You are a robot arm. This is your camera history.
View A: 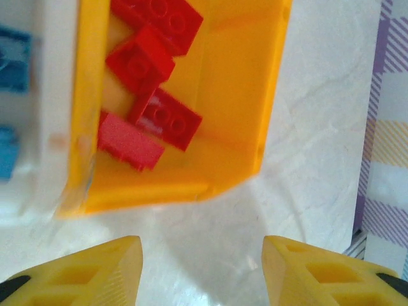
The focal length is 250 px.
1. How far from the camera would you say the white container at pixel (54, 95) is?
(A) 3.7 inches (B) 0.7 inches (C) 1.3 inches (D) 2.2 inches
(A) 3.7 inches
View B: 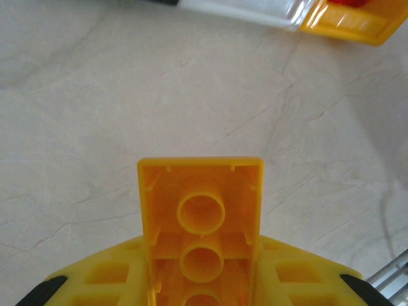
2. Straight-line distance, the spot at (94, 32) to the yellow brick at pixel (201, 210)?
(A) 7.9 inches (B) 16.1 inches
(A) 7.9 inches
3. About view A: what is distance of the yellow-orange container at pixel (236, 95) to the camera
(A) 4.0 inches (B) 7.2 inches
(B) 7.2 inches
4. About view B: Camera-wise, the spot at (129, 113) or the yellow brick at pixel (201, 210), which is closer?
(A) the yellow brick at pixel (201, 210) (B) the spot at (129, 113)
(A) the yellow brick at pixel (201, 210)
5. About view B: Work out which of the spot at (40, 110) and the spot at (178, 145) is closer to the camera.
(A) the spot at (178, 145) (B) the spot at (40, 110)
(B) the spot at (40, 110)
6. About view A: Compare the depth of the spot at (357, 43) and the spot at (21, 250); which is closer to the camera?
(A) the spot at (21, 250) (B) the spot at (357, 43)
(A) the spot at (21, 250)
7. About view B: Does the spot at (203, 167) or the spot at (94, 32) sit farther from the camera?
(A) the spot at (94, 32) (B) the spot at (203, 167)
(A) the spot at (94, 32)
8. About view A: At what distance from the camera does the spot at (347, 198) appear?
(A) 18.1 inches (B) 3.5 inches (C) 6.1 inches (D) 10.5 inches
(A) 18.1 inches
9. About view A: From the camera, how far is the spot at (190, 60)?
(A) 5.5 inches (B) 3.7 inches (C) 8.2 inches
(C) 8.2 inches
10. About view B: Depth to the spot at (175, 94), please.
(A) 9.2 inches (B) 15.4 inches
(A) 9.2 inches
